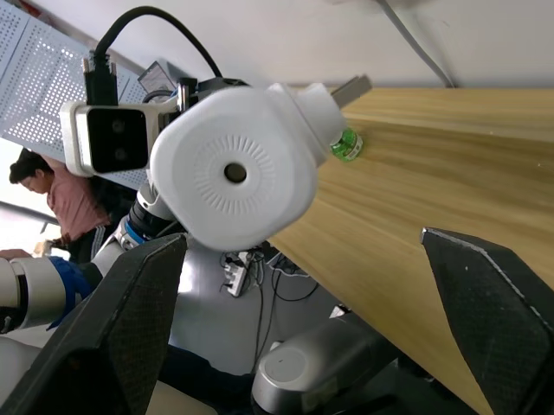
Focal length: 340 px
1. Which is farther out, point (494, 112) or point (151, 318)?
Point (494, 112), I'd say.
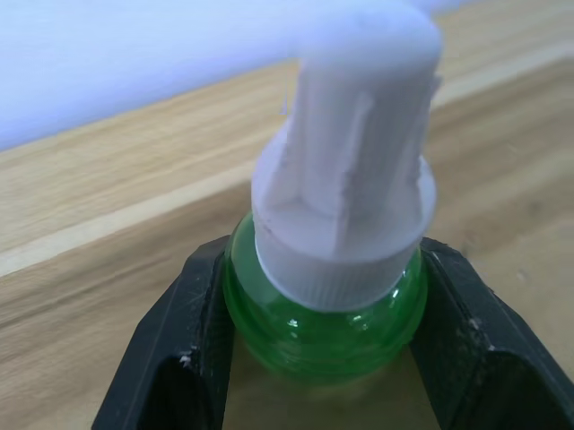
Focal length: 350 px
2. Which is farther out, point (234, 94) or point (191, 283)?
Point (234, 94), I'd say.
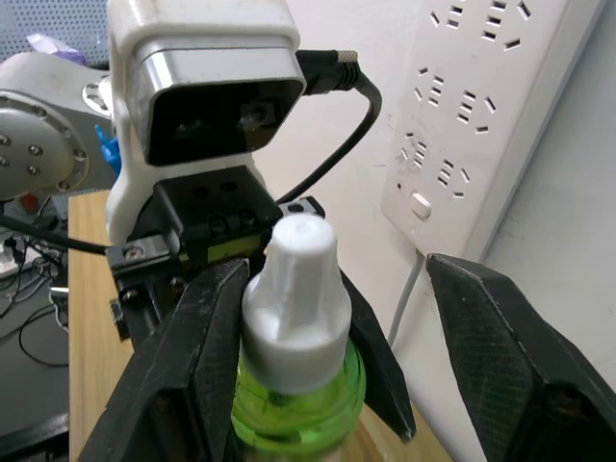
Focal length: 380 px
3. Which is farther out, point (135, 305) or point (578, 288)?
Point (578, 288), I'd say.
